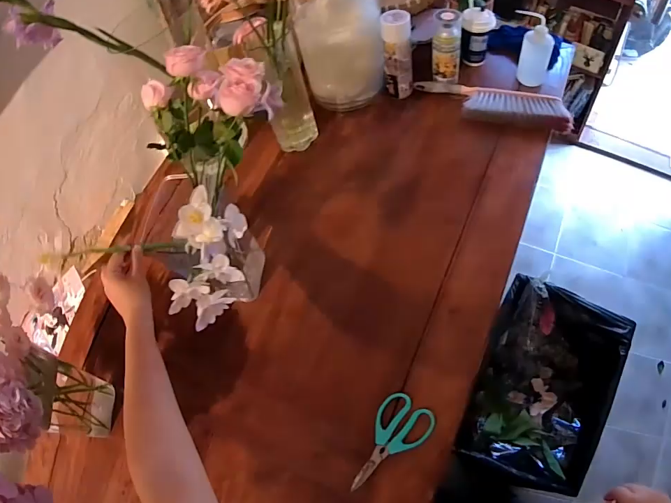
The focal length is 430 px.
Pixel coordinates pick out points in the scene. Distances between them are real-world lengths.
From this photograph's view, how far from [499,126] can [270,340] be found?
67.6cm

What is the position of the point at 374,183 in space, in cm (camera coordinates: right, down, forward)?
(8.1, -14.3, 89.6)

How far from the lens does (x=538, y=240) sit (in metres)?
1.551

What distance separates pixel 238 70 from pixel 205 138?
0.123 meters

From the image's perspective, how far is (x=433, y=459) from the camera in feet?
2.094

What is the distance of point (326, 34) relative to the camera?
84.0 cm

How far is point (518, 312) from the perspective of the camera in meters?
1.015

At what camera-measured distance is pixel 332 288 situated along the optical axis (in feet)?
2.656

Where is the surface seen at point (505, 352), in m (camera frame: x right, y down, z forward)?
(0.470, 0.294, 1.134)

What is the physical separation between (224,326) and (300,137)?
1.489ft

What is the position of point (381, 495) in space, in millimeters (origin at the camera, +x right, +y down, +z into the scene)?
(46, 397, 624)

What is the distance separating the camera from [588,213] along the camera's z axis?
1.550m

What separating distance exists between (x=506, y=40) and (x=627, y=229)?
1.016m

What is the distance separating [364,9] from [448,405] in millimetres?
798

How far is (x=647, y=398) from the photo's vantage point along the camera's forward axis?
1155mm

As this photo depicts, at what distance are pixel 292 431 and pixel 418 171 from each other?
575 mm

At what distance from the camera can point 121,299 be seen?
0.556 metres

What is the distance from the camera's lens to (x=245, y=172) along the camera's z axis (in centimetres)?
103.8
